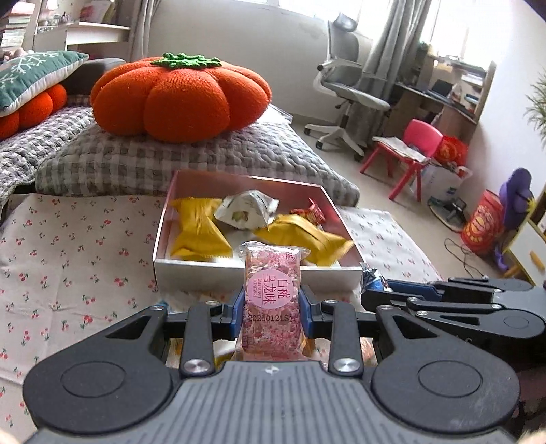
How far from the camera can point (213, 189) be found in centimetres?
40.8

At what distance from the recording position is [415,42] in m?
1.617

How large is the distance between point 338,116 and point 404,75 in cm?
82.7

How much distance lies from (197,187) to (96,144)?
20.8 cm

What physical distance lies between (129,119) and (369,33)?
2412mm

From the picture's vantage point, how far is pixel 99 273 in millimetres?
255

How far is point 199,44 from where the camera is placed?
1613mm

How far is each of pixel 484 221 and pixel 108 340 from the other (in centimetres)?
167.7

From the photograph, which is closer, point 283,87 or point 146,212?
point 146,212

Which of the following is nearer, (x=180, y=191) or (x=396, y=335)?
(x=396, y=335)

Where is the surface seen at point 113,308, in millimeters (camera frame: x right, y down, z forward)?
(-172, 83, 229)

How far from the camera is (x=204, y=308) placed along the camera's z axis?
0.096m

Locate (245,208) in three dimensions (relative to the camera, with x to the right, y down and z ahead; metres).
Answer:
(-0.036, -0.032, 0.351)

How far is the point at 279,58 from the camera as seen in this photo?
1843 mm

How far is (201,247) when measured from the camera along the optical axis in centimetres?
28.3

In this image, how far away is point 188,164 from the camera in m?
0.399

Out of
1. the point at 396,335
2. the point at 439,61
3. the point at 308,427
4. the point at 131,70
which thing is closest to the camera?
the point at 308,427
